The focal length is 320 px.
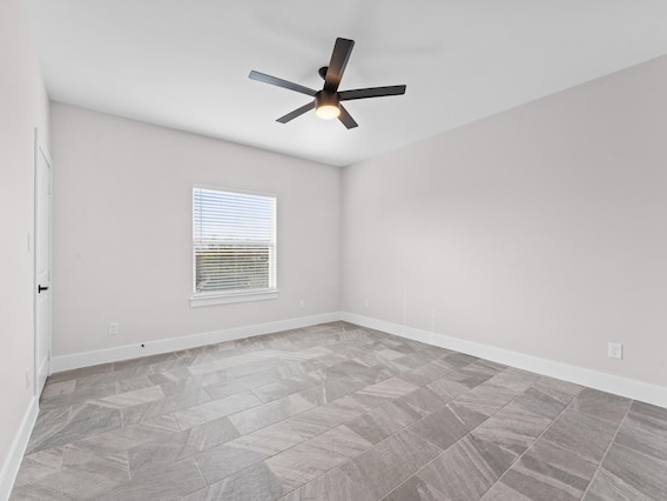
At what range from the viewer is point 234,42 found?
233 centimetres

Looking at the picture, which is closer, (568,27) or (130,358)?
(568,27)

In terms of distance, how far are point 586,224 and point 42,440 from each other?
14.6 ft

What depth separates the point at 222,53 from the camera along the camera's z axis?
244cm

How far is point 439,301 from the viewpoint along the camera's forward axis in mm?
4085

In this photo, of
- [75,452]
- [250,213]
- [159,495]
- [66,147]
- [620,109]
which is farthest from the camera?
[250,213]

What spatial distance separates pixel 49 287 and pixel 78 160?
1298 millimetres

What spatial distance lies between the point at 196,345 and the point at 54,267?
167 centimetres

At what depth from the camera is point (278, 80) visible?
2281 millimetres

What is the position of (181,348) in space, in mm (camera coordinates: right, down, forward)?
(-1841, 1187, 3900)

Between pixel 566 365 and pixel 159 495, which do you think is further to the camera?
pixel 566 365

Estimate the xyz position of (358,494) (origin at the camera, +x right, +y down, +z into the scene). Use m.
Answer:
(0.13, 1.22, 1.61)

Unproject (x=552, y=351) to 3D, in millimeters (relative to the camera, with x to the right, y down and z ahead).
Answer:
(2109, 965, 3084)

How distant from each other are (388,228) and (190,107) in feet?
9.68

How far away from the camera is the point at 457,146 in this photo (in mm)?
3892

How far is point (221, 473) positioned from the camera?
69.0 inches

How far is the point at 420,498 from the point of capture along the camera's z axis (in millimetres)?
1591

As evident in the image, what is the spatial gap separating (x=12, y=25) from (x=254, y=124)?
6.99 ft

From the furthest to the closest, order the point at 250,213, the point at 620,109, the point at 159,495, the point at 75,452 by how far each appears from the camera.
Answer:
the point at 250,213, the point at 620,109, the point at 75,452, the point at 159,495

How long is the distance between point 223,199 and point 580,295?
13.5 ft

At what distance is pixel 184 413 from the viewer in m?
2.40

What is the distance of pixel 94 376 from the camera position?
3048 millimetres

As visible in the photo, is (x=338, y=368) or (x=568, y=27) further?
(x=338, y=368)
